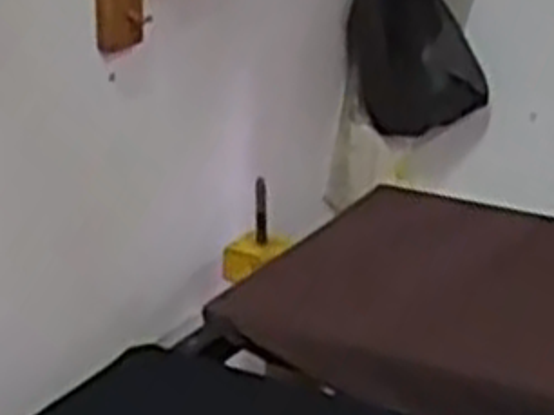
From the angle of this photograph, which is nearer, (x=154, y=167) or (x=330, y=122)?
(x=154, y=167)

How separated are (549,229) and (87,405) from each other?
526mm

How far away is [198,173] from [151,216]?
0.326ft

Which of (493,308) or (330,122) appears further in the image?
(330,122)

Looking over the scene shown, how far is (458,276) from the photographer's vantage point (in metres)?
1.27

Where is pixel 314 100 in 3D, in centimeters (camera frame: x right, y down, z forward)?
(4.8, -13.8, 166.2)

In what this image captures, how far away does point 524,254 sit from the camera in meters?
1.29

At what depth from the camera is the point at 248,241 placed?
137.6 centimetres

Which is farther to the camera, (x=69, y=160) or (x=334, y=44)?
(x=334, y=44)

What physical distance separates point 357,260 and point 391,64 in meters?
0.47

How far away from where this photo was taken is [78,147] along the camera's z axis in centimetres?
127.5

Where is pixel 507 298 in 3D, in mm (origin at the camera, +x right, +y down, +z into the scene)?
(229, 90, 1255)

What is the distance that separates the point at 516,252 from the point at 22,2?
21.10 inches

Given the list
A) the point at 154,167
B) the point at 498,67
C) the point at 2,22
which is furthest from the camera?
the point at 498,67

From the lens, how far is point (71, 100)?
1.25 metres

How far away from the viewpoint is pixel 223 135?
1.49 meters

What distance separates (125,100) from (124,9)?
11.6 cm

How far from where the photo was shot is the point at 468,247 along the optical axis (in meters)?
1.30

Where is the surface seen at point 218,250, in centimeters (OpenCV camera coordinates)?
(-6.5, 4.9, 143.7)

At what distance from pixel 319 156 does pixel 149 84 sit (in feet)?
1.39

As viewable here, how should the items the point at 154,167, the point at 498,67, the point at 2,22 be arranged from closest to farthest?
the point at 2,22, the point at 154,167, the point at 498,67

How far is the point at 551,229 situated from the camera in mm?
1322

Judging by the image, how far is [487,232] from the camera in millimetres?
1325
